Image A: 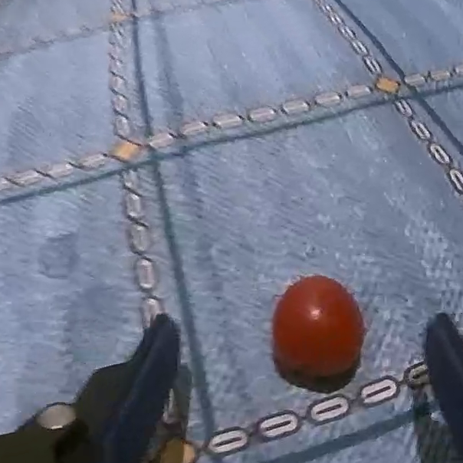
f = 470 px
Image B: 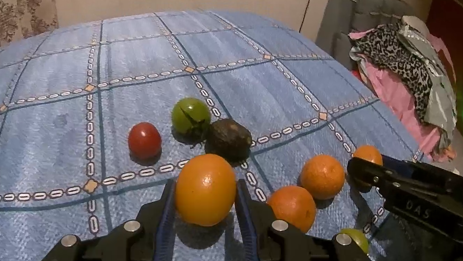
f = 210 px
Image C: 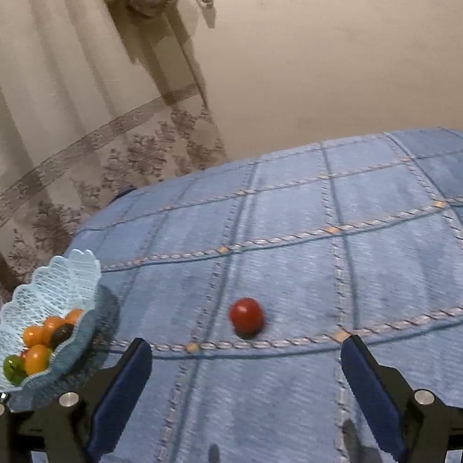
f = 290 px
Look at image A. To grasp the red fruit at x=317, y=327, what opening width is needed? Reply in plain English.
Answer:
The red fruit at x=317, y=327 has a width of 2.6 cm.
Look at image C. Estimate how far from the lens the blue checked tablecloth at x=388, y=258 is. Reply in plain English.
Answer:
The photo places the blue checked tablecloth at x=388, y=258 at a depth of 24.0 cm.
